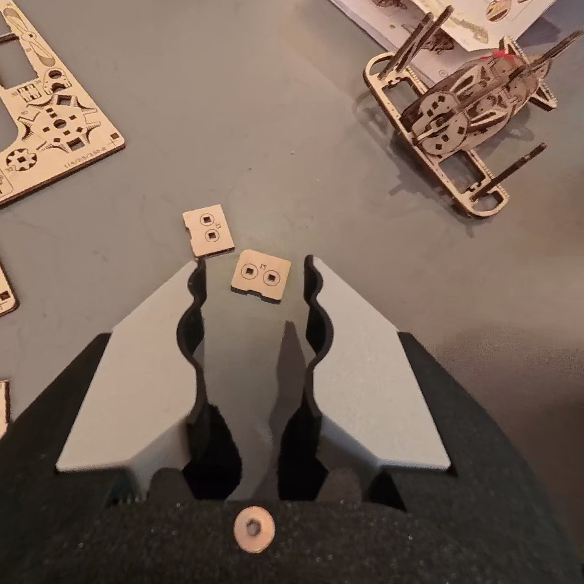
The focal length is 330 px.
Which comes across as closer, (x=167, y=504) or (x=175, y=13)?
(x=167, y=504)

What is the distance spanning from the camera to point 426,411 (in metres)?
0.07

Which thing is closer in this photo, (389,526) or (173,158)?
(389,526)

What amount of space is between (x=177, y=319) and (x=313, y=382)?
4.3cm

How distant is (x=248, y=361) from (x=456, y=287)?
5.26 inches

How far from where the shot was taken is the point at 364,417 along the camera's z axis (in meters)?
0.07

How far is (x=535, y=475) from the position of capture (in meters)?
0.18

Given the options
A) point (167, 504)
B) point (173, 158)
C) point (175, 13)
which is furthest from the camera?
point (175, 13)

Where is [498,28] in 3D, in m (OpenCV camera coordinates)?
(0.164, -0.212, 0.293)

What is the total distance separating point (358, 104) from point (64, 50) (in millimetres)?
208

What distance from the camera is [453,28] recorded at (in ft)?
0.83

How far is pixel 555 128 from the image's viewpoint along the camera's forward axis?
27.4 cm

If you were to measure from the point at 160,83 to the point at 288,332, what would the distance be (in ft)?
0.63

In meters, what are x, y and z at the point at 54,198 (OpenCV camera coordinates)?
(-0.140, -0.054, 0.182)

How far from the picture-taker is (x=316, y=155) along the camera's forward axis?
0.23 meters

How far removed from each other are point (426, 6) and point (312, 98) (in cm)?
10.3

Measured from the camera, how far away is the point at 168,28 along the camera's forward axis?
24.0cm

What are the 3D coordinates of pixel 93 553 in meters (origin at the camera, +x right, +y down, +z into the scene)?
(-0.028, 0.037, 0.044)

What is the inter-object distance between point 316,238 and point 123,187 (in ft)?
0.40

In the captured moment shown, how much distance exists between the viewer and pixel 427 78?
26.4cm

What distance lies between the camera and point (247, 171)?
213 millimetres

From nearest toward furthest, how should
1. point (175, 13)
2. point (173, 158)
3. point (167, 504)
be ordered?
point (167, 504)
point (173, 158)
point (175, 13)
